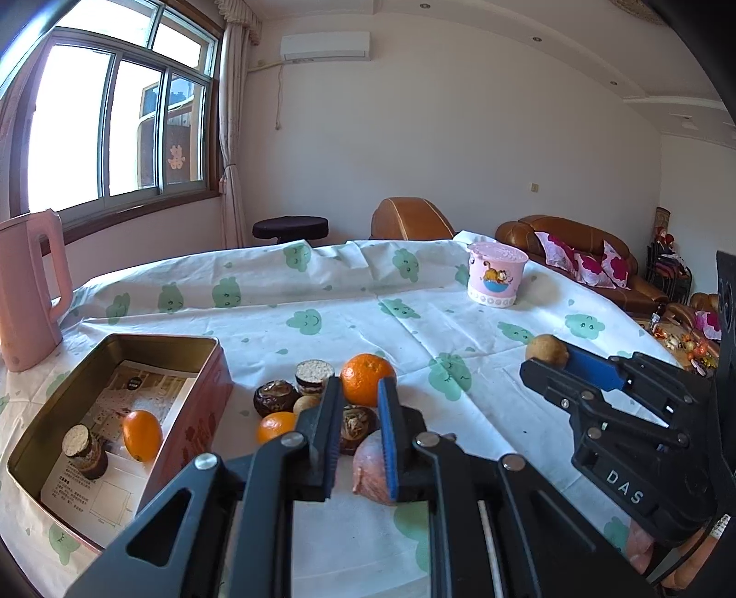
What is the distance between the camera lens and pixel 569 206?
2.267 meters

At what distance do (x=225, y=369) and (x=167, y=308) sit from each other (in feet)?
0.697

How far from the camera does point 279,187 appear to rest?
88.79 inches

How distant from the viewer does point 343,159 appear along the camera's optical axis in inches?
85.59

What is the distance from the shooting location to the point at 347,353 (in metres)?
0.285

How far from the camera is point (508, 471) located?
0.061 metres

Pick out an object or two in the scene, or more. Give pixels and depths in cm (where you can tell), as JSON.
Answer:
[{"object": "tin", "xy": [115, 414]}, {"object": "cloth", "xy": [368, 322], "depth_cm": 34.5}]

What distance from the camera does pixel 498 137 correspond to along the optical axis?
6.652 feet

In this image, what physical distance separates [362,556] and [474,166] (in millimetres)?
2758

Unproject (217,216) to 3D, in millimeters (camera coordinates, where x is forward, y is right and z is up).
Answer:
(1998, -1168, 803)

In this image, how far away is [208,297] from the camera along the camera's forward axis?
1.190 ft

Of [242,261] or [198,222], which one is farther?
[198,222]

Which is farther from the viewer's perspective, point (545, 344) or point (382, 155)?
point (382, 155)

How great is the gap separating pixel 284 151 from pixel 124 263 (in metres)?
1.678

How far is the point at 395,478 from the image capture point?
0.067 metres

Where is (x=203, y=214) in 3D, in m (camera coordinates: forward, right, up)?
(1.783, -1.182, 0.753)

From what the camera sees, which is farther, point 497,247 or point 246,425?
point 497,247

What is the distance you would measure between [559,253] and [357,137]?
1945mm
